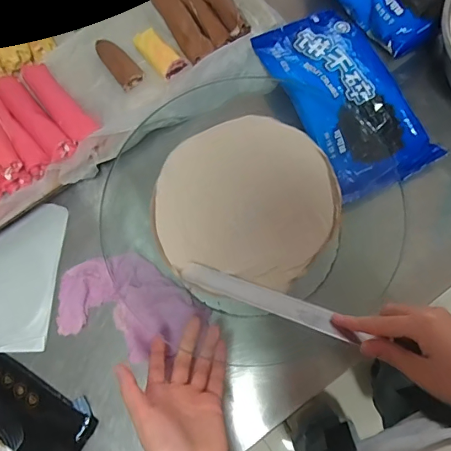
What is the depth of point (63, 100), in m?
0.592
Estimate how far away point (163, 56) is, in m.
0.605
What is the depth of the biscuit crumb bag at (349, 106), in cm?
55.8
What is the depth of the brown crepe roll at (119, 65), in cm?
61.4
